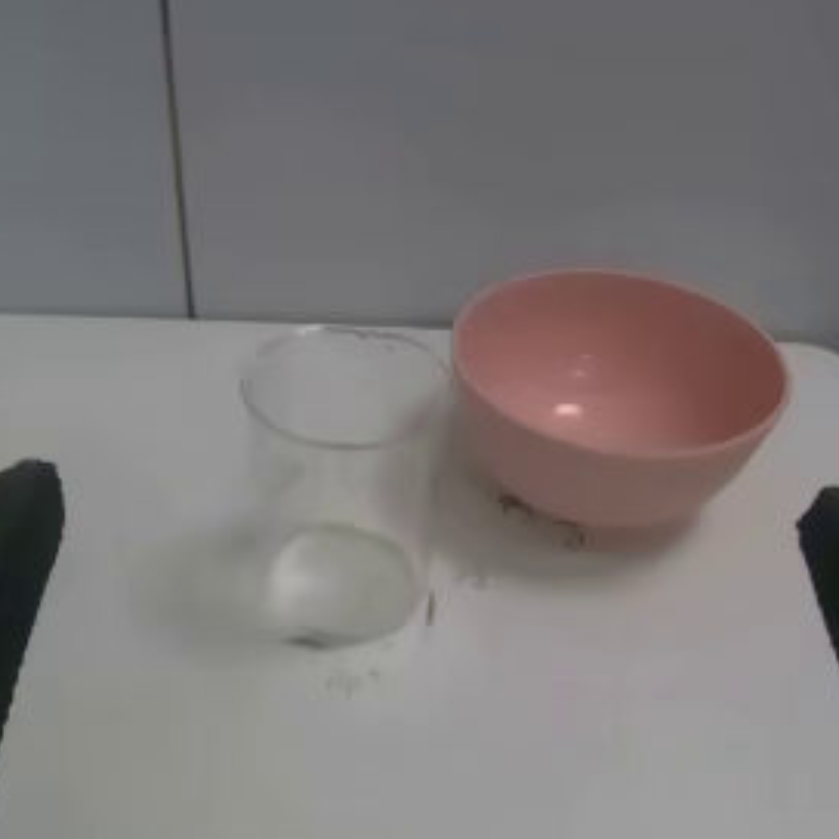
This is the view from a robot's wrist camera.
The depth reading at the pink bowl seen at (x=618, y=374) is 50.5 centimeters.
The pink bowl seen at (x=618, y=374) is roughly 13.8 centimeters across.
